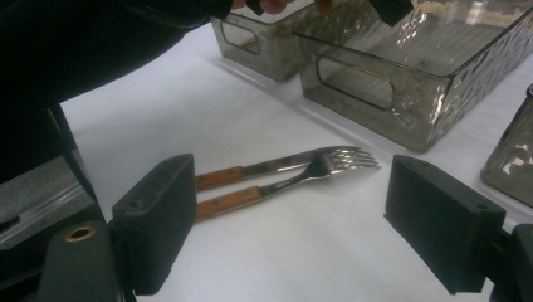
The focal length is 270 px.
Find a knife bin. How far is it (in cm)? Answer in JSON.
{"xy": [400, 77], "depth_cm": 20.1}
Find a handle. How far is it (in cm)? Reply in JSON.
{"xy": [214, 206], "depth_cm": 22.3}
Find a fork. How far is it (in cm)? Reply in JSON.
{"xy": [341, 160], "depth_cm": 22.9}
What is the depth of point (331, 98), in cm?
28.0
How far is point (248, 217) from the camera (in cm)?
22.2
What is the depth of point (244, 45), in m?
0.367
